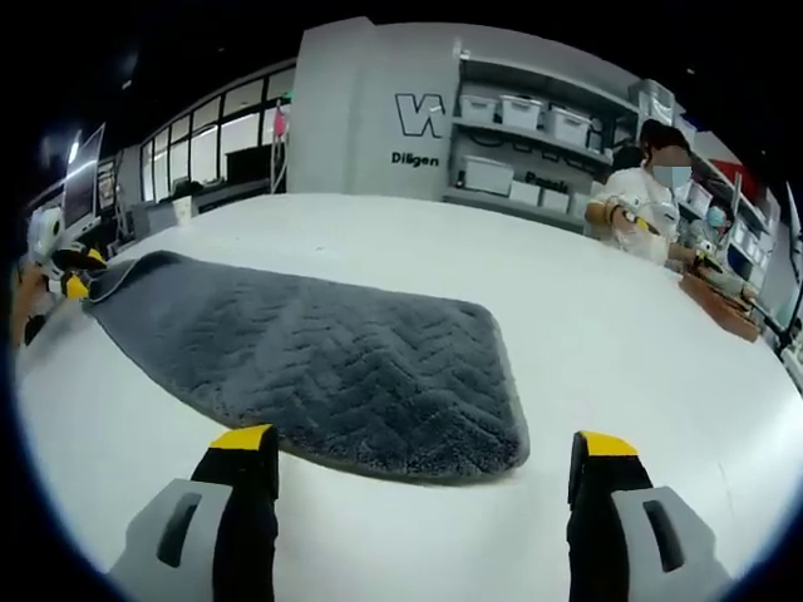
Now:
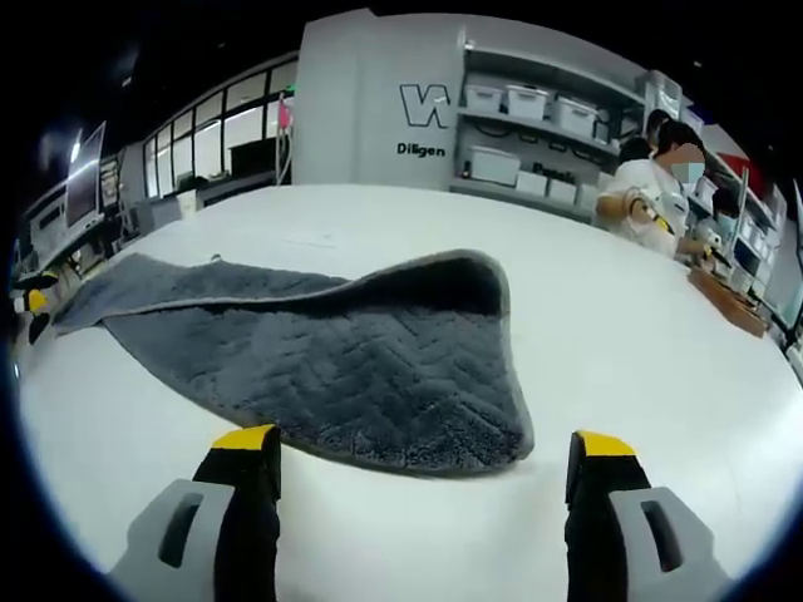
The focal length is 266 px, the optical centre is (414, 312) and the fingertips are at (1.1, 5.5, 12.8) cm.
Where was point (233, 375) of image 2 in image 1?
[238, 385]
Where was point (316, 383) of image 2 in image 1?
[321, 393]
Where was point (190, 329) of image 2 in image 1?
[190, 337]
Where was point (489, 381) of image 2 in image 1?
[487, 390]
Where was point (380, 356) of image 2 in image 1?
[383, 368]
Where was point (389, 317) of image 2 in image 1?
[389, 331]
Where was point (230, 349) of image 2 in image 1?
[234, 359]
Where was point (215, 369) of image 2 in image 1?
[220, 379]
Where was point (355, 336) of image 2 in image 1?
[357, 347]
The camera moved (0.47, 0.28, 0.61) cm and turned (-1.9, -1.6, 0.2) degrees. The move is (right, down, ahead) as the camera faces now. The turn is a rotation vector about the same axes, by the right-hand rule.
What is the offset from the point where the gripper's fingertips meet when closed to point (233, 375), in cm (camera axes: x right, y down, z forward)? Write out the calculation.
Same point in image 1: (238, 385)
Lens distortion: too large to triangulate
Depth by eye ≈ 13.8 cm
Right of the camera ≈ -11.6 cm
Down from the camera ≈ 4.0 cm
Offset = (right, down, depth) - fingertips = (-11.6, 4.0, 13.8) - (1.1, 5.5, 12.8) = (-12.7, -1.5, 1.0) cm
Between the fingers? no
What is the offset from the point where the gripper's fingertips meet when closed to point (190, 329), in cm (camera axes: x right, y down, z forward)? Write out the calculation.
Same point in image 1: (190, 337)
Lens distortion: too large to triangulate
Depth by eye ≈ 16.5 cm
Right of the camera ≈ -19.0 cm
Down from the camera ≈ 1.4 cm
Offset = (right, down, depth) - fingertips = (-19.0, 1.4, 16.5) - (1.1, 5.5, 12.8) = (-20.1, -4.1, 3.7) cm
Between the fingers? no
